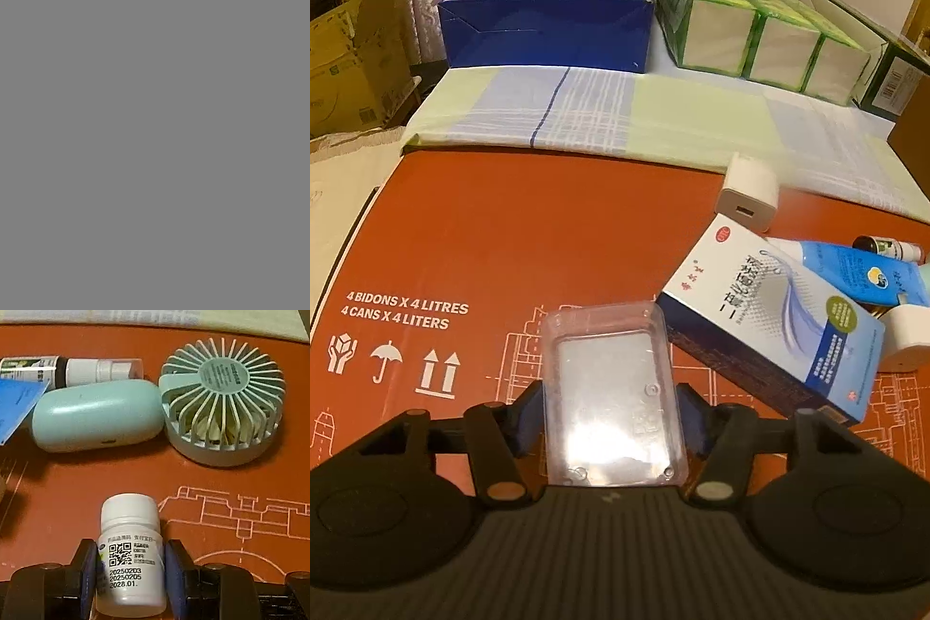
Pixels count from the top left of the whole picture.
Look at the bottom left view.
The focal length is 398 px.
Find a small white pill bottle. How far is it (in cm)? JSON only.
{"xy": [131, 557], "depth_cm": 12.7}
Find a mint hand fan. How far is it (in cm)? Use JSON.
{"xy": [185, 412], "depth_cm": 17.7}
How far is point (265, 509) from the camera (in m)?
0.18
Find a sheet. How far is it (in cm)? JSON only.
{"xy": [237, 491], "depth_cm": 18.4}
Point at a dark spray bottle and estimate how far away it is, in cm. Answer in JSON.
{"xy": [68, 369], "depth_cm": 21.5}
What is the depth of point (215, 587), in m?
0.10
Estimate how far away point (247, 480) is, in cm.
18.7
